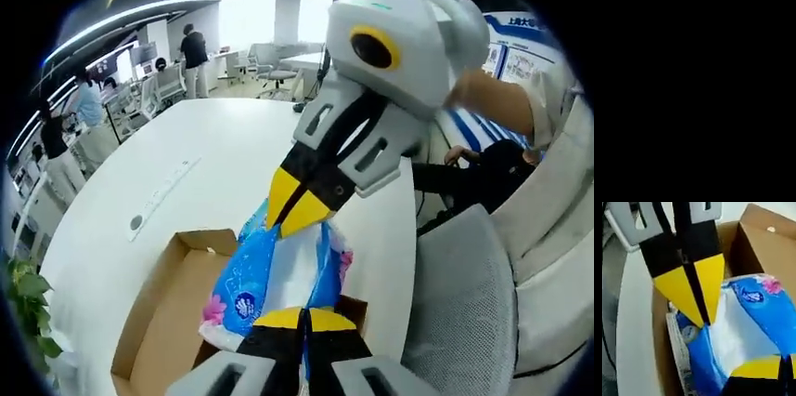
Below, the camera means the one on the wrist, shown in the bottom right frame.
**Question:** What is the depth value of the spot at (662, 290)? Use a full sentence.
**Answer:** Measured from the camera, the spot at (662, 290) is 12.9 centimetres away.

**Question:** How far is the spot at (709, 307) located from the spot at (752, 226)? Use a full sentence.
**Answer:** The spot at (709, 307) and the spot at (752, 226) are 27.7 centimetres apart.

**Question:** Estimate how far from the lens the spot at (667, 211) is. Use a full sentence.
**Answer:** The spot at (667, 211) has a depth from the camera of 60.2 centimetres.

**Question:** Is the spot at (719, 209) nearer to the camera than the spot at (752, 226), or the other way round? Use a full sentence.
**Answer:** Weighing the spot at (752, 226) against the spot at (719, 209) for camera distance, the nearer is the spot at (719, 209).

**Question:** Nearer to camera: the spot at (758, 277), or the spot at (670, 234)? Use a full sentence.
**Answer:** Between the spot at (758, 277) and the spot at (670, 234), the one that comes first in depth is the spot at (670, 234).

